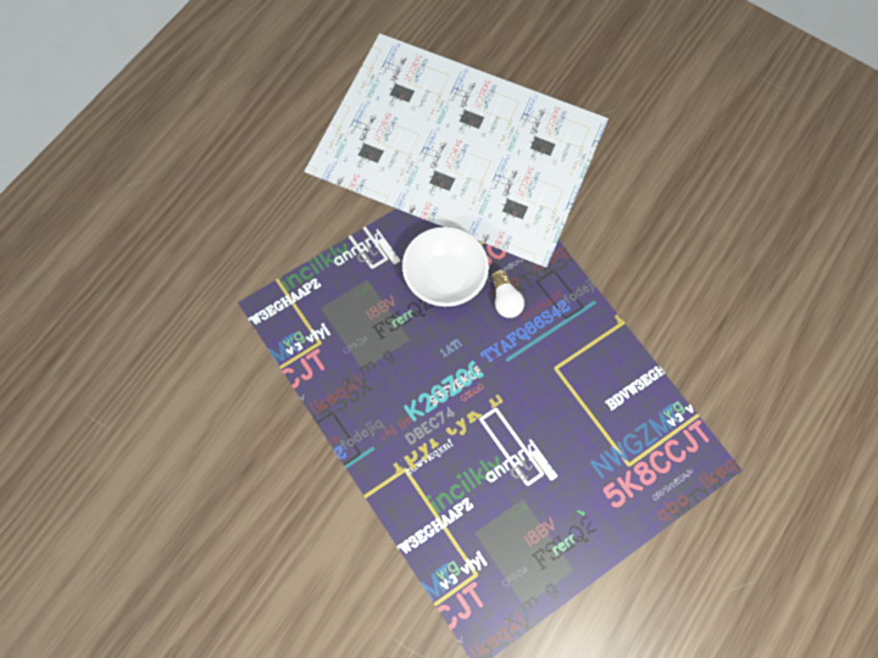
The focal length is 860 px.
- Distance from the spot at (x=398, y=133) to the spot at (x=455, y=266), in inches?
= 7.2
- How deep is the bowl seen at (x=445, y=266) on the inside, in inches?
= 0.8
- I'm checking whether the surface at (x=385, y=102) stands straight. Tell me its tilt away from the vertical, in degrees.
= 90
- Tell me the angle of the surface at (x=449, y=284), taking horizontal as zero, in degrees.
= 0
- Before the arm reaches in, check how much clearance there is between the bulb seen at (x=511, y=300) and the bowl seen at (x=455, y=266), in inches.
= 0.3
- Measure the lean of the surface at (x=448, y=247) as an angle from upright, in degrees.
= 55
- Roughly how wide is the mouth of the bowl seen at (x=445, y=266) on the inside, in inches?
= 3.4
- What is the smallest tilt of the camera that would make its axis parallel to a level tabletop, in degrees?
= 70
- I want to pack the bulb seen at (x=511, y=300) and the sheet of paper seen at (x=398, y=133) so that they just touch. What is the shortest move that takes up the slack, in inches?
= 1.3
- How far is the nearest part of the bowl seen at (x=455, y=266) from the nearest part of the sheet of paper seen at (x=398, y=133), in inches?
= 0.8
